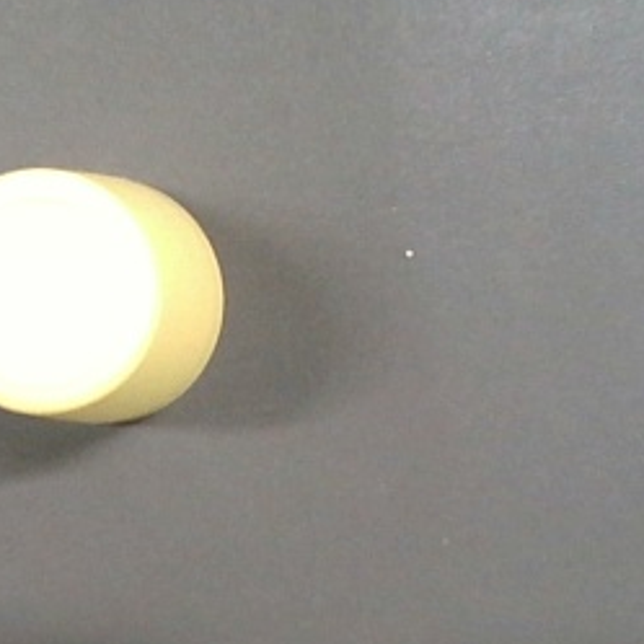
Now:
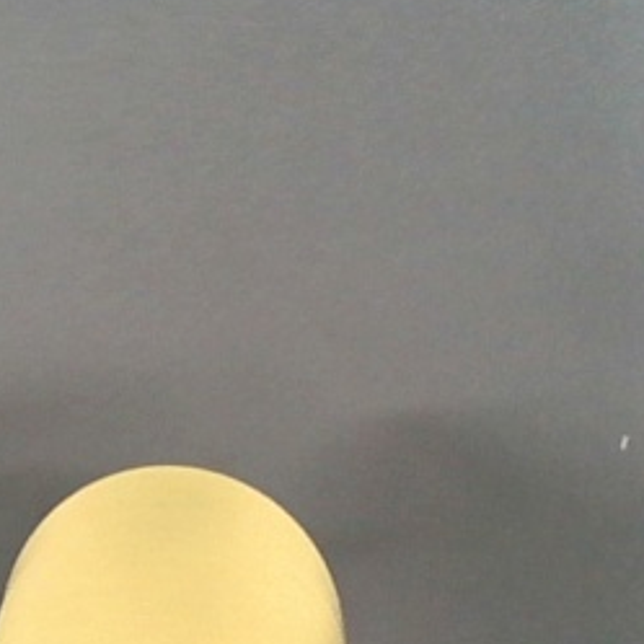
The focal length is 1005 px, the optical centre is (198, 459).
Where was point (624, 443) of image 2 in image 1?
[410, 258]
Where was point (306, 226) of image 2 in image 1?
[97, 68]
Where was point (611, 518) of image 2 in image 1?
[408, 334]
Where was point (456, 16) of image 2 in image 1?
out of view
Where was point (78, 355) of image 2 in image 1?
out of view
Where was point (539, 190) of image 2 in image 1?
[301, 23]
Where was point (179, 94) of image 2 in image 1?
out of view
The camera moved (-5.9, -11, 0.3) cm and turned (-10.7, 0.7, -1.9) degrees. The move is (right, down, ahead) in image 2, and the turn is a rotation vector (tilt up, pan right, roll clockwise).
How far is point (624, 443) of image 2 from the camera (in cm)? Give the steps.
In image 1: (410, 258)
Lens distortion: small
Corrected for the turn = (410, 258) rotated by (10.7, -0.7, 1.9) degrees = (419, 61)
Parallax in y = 61 - 443 = -382 px
Pixels from centre = 61 - 459 = -398 px
Depth = (focal length * move down - pixels from centre * move ahead) / parallax = (1005 * (-11) - (-398) * 0.3) / (-382) = (-11055 - (-119.4)) / (-382) = -10935.6 / (-382) = 28.6 cm
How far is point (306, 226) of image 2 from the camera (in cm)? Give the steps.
In image 1: (97, 68)
Lens distortion: small
Corrected for the turn = (97, 68) rotated by (10.7, -0.7, 1.9) degrees = (92, -173)
Parallax in y = -173 - 226 = -399 px
Pixels from centre = -173 - 459 = -632 px
Depth = (focal length * move down - pixels from centre * move ahead) / parallax = (1005 * (-11) - (-632) * 0.3) / (-399) = (-11055 - (-189.6)) / (-399) = -10865.4 / (-399) = 27.2 cm
